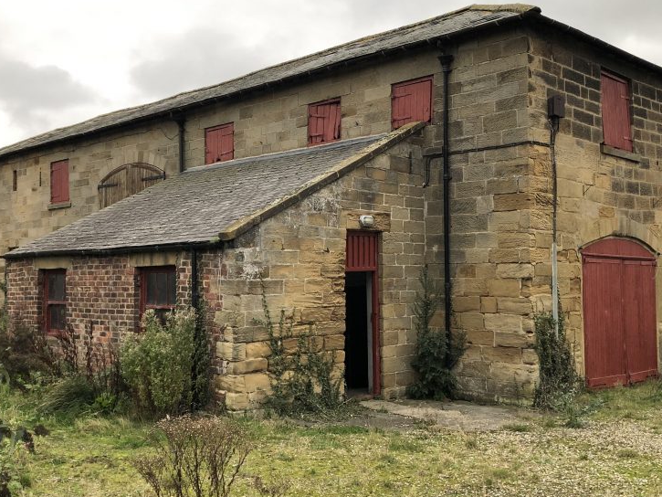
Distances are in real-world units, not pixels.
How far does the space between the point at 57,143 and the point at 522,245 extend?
14186mm

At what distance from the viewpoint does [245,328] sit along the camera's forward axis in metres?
9.60

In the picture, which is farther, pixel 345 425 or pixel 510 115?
pixel 510 115

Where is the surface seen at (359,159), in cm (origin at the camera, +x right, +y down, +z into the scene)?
(44, -138, 1107)

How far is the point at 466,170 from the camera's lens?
1172cm

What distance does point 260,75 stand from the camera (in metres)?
16.9

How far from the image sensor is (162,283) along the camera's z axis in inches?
434

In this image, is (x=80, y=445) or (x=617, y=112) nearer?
(x=80, y=445)

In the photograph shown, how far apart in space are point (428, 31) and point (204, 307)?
6.73 meters

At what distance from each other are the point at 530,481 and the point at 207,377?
182 inches

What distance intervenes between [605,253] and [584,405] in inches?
119

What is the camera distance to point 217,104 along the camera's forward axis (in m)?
15.7

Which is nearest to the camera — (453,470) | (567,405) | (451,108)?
(453,470)

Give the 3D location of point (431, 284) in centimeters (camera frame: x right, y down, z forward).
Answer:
(169, 61, 1208)

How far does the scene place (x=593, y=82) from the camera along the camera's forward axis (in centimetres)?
1236

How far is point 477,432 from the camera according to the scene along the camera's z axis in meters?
8.96

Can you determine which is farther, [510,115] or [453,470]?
[510,115]

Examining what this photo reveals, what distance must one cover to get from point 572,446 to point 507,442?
0.72 m

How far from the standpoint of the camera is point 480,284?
450 inches

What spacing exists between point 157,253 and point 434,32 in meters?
6.15

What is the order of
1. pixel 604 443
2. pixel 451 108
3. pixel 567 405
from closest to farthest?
pixel 604 443, pixel 567 405, pixel 451 108

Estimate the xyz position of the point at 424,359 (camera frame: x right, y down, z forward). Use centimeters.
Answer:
(153, 183, 1180)

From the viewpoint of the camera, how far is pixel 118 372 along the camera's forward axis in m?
10.1
